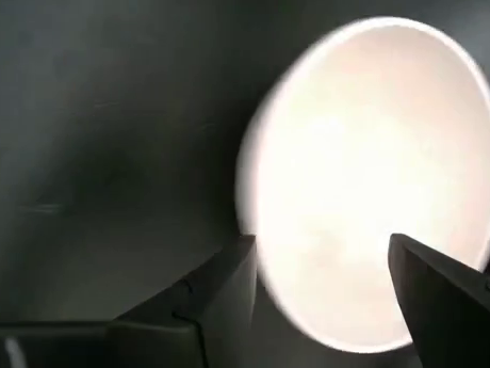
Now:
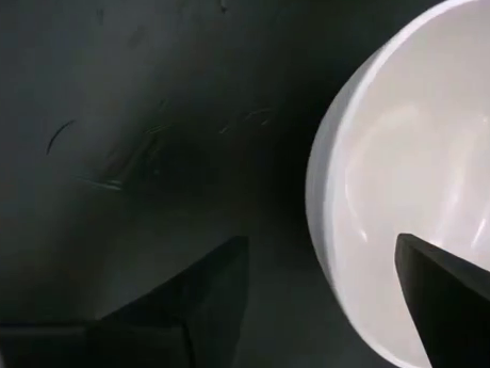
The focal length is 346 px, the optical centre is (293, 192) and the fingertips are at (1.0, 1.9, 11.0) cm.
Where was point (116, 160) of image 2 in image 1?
[50, 183]
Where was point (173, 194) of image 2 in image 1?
[110, 211]
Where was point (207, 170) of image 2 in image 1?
[142, 185]
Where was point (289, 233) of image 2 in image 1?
[221, 237]
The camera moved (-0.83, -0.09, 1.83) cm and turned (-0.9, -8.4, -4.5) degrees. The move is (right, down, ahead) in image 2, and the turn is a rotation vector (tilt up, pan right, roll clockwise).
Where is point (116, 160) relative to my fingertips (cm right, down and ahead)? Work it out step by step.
Same point in image 1: (50, 183)
Lens distortion: small
With the camera's turn undone = (50, 183) rotated by (0.9, 8.4, 4.5) degrees = (120, 163)
Parallax in x = 120 - 116 = 4 px, too small to triangulate
Estimated depth ~ 16.0 cm
Right of the camera = (x - centre x) * depth / focal length = (116 - 293) * 16.0 / 346 = -8.2 cm
Down from the camera = (y - centre y) * depth / focal length = (160 - 192) * 16.0 / 346 = -1.5 cm
From the fingertips = (right, down, depth) - fingertips = (-8.2, -1.5, 16.0) - (1.0, 1.9, 11.0) = (-9.2, -3.4, 5.0) cm
If I closed now, would that point be between the fingertips? no
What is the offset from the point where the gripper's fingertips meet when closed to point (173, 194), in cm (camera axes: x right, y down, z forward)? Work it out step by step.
Same point in image 1: (110, 211)
Lens distortion: small
With the camera's turn undone = (110, 211) rotated by (0.9, 8.4, 4.5) degrees = (170, 193)
Parallax in x = 170 - 173 = -3 px, too small to triangulate
Estimated depth ~ 17.1 cm
Right of the camera = (x - centre x) * depth / focal length = (173 - 293) * 17.1 / 346 = -5.9 cm
Down from the camera = (y - centre y) * depth / focal length = (194 - 192) * 17.1 / 346 = 0.1 cm
From the fingertips = (right, down, depth) - fingertips = (-5.9, 0.1, 17.1) - (1.0, 1.9, 11.0) = (-6.9, -1.8, 6.1) cm
If I closed now, would that point be between the fingertips? no
